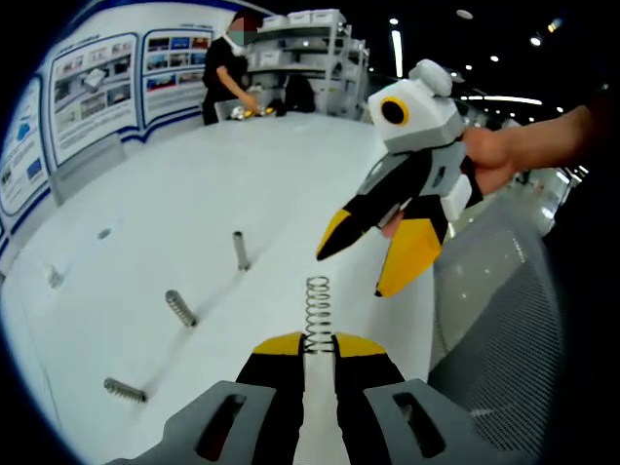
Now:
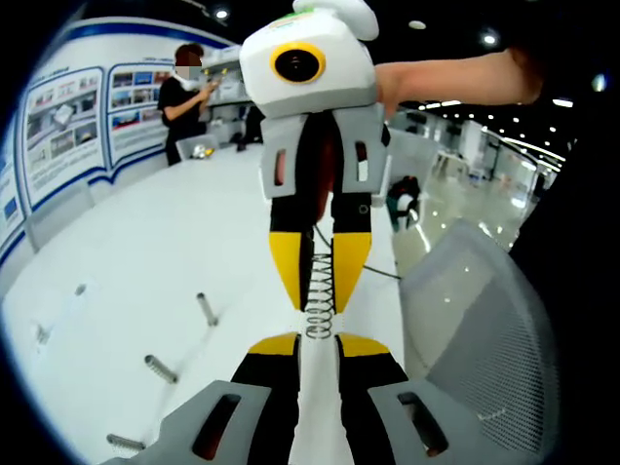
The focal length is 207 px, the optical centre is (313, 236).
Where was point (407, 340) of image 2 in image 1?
[435, 313]
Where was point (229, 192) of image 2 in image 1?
[269, 151]
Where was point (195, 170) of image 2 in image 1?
[234, 130]
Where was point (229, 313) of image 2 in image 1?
[262, 259]
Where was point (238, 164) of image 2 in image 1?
[279, 127]
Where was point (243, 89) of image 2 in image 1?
[285, 58]
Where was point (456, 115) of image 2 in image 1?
[498, 111]
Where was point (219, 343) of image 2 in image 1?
[248, 288]
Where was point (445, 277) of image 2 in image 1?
[480, 254]
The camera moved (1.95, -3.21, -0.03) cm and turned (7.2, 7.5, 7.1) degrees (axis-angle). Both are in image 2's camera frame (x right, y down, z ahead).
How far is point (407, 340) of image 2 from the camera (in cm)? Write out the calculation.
Same point in image 1: (435, 313)
Lens distortion: too large to triangulate
Estimated depth: about 25.4 cm
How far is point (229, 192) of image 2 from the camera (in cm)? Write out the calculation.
Same point in image 1: (269, 151)
Lens distortion: too large to triangulate
Estimated depth: about 64.1 cm
